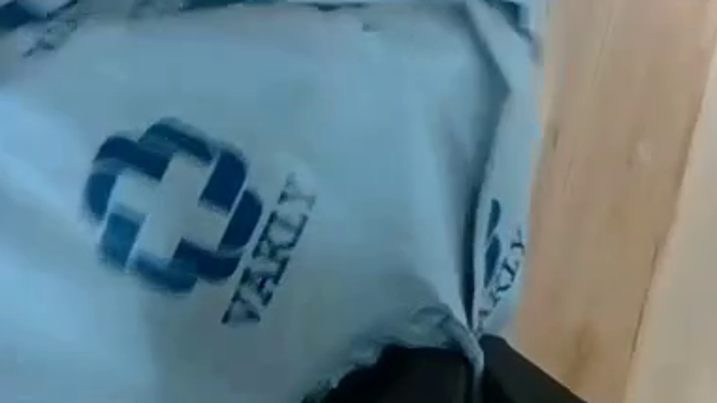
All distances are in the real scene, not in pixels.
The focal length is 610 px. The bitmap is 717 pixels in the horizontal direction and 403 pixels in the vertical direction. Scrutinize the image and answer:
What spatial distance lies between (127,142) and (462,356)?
0.243 feet

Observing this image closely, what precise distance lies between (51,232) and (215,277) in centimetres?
3.1

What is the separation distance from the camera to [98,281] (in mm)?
121

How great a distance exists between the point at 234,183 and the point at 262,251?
0.014 metres

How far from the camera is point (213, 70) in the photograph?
0.122 metres

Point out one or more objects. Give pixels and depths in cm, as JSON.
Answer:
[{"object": "packet", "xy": [183, 194], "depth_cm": 12.1}]

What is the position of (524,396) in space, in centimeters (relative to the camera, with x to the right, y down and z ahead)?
(2.2, 2.5, 7.6)

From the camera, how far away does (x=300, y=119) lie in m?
0.123

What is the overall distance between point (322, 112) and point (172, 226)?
1.45 inches

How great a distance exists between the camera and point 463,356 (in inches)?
3.65

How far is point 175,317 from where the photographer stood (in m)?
0.122

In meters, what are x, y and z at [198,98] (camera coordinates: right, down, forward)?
(-0.030, -0.019, 0.121)

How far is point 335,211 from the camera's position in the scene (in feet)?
0.403

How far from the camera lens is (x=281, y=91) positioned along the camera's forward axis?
0.403ft

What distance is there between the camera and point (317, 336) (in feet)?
0.398
